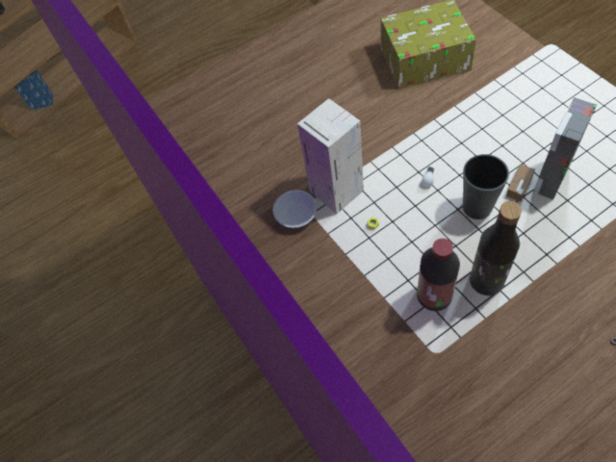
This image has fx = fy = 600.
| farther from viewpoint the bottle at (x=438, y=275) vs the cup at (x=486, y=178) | The cup. |
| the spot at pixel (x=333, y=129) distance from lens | 99.2 centimeters. |
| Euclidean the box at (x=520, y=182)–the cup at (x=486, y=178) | 7.4 centimeters. |
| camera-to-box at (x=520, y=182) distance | 111.6 centimeters. |
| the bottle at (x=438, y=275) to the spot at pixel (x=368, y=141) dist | 40.6 centimeters. |
